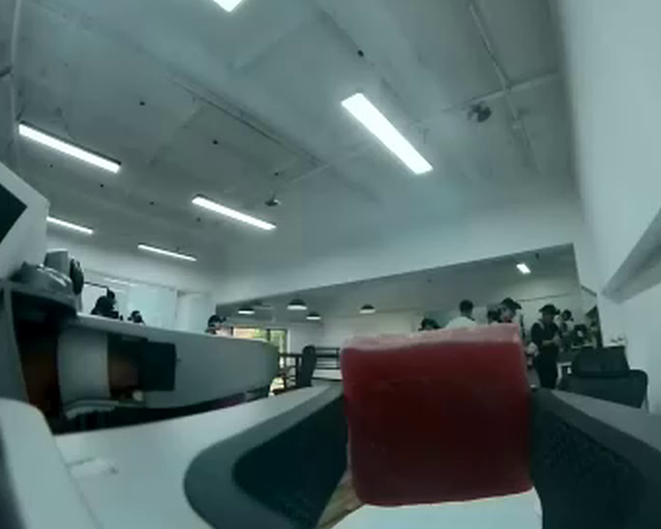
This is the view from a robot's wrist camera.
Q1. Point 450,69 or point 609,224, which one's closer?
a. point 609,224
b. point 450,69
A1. a. point 609,224

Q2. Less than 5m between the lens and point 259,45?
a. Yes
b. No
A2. a. Yes

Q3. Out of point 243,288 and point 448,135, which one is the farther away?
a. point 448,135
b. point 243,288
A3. b. point 243,288

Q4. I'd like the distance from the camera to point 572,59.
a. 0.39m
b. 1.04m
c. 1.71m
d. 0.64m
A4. b. 1.04m

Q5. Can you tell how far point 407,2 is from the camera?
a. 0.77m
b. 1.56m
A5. b. 1.56m

